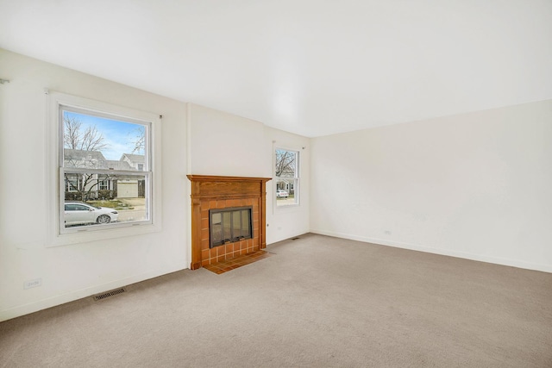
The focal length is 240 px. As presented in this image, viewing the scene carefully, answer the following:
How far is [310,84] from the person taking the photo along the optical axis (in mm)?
2990

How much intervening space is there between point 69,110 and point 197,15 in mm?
2021

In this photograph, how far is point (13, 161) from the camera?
229 centimetres

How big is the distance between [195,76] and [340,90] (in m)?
1.85

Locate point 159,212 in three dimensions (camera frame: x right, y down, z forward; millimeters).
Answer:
(-1638, 402, 3354)

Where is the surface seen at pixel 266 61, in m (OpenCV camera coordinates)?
(-0.10, -1.26, 2.44)

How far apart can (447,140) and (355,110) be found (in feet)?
6.09

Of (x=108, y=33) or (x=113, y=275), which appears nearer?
(x=108, y=33)

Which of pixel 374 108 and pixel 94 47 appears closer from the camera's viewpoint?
pixel 94 47

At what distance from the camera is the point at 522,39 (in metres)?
2.07

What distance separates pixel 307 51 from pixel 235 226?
10.0ft

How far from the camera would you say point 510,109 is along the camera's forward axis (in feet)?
12.5

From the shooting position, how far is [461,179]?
423 cm

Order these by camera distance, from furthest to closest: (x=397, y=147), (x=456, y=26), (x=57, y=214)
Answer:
(x=397, y=147), (x=57, y=214), (x=456, y=26)

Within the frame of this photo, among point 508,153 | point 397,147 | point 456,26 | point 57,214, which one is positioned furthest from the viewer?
point 397,147

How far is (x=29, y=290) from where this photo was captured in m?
2.37

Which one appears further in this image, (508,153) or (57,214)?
(508,153)

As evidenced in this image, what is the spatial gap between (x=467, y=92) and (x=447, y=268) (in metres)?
2.62

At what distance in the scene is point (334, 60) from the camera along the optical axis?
7.93 feet

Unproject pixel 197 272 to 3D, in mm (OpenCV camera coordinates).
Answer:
(-1146, 1304, 3488)

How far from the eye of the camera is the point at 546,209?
3549mm

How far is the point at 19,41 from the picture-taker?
2121 mm

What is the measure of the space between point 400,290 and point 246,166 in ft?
10.2
